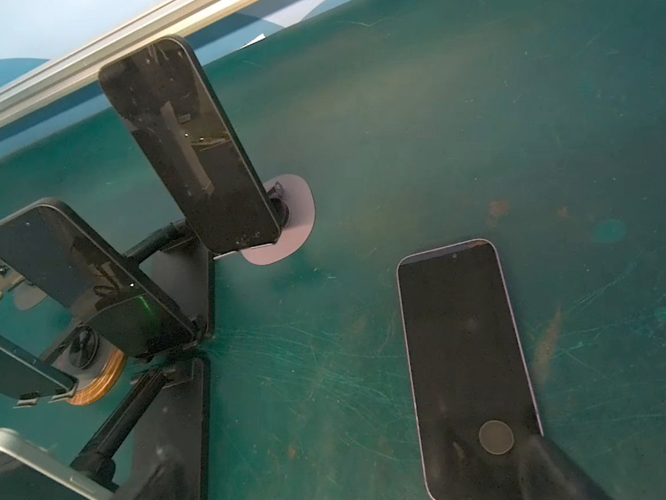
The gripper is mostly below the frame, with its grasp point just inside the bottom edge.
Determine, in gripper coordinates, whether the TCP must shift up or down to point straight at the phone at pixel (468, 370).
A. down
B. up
A

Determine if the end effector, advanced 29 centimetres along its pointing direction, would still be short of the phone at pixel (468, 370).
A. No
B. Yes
A

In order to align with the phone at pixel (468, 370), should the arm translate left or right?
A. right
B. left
A

